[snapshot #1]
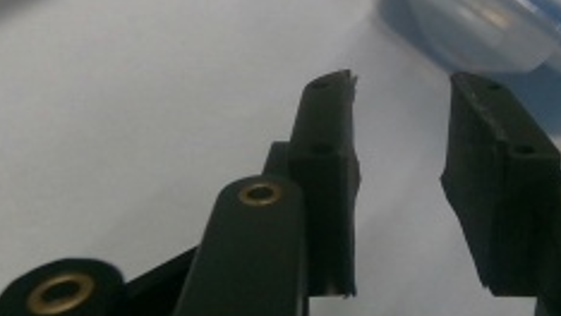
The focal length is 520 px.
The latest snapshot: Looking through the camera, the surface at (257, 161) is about 0.15 m away.
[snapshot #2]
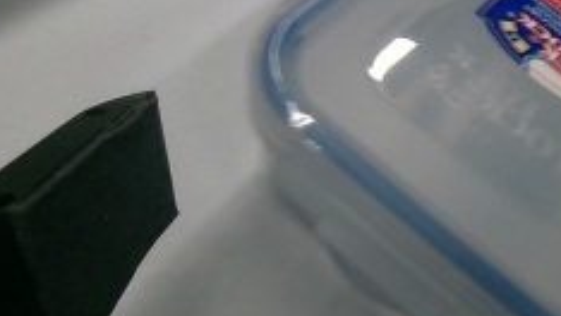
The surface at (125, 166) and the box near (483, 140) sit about 0.06 m from each other.
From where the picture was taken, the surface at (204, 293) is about 0.13 m away.
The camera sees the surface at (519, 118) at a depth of 0.10 m.
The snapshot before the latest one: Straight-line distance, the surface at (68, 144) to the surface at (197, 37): 0.05 m.
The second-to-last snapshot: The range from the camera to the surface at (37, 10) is 0.18 m.
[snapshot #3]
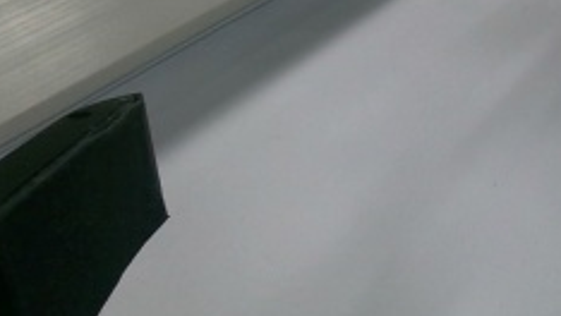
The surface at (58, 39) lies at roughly 0.25 m from the camera.
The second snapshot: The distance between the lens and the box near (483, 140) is 0.10 m.
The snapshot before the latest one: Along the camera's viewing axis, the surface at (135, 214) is 0.09 m out.
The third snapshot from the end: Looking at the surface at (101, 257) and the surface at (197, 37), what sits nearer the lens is the surface at (101, 257).
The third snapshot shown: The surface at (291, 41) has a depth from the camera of 0.27 m.
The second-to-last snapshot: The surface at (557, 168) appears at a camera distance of 0.09 m.
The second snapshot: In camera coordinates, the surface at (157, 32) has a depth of 0.16 m.
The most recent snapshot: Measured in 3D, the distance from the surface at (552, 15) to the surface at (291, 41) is 0.15 m.
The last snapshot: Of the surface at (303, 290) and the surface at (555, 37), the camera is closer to the surface at (303, 290).
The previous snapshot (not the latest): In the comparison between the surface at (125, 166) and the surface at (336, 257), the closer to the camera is the surface at (125, 166).
